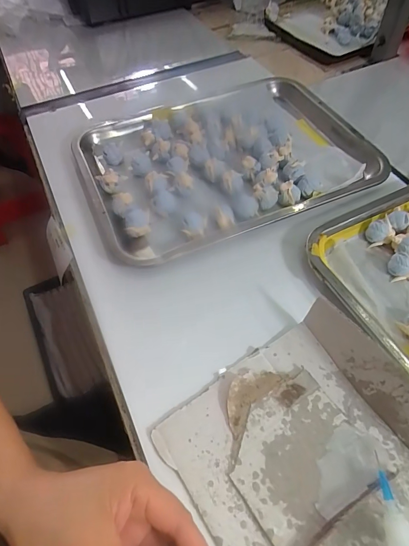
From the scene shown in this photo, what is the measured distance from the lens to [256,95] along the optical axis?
54.1 cm

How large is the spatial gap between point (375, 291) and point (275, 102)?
0.34 metres

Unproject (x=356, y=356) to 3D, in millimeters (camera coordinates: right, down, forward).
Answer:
(123, 68, 286)

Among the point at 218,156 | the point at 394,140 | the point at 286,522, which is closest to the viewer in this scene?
the point at 286,522

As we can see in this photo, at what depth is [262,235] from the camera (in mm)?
386

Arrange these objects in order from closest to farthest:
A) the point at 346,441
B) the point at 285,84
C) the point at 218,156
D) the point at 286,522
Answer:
the point at 286,522 → the point at 346,441 → the point at 218,156 → the point at 285,84

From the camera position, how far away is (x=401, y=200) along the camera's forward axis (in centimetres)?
40.5

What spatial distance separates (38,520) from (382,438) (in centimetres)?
24.4

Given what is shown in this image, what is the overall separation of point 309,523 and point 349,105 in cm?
54.0

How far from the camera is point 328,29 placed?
0.69 m

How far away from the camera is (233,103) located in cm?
52.0

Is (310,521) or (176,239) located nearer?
(310,521)

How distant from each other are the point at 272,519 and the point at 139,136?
17.23 inches

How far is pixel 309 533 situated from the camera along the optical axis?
0.786 feet

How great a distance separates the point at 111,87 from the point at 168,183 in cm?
31.3

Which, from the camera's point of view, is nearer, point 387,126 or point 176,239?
point 176,239

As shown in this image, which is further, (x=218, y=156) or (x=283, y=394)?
(x=218, y=156)

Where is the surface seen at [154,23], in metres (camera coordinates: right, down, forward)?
(-0.121, -0.599, 0.851)

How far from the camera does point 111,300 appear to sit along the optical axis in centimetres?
49.1

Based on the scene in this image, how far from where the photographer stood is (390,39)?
606mm

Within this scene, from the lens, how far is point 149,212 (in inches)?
15.91

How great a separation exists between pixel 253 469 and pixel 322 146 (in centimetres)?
39.4

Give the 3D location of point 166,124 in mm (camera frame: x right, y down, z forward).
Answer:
(-54, -207, 495)
